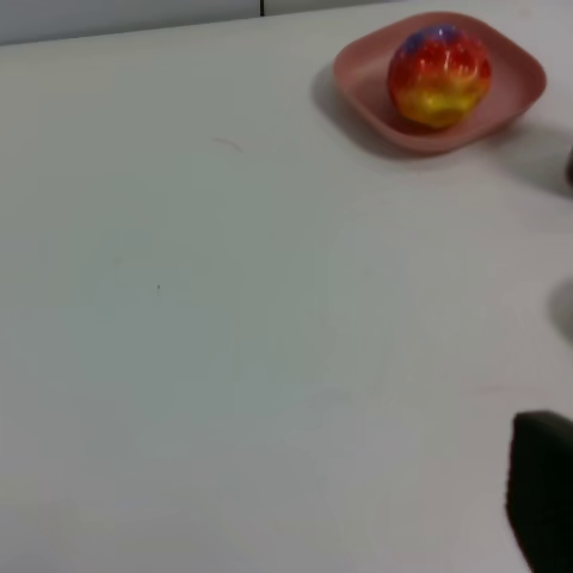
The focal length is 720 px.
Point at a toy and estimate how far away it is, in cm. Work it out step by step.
Location: (438, 74)
Edge pixels: (394, 54), (482, 98)
Size in the image = sqrt((482 - 394)^2 + (98 - 54)^2) = 98 px
Actual size ≈ 6.7 cm
Depth = focal length * actual size / size in the image = 720 * 6.7 / 98 = 49.2 cm
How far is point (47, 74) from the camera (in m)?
0.627
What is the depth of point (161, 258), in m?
0.479
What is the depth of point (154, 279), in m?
0.468
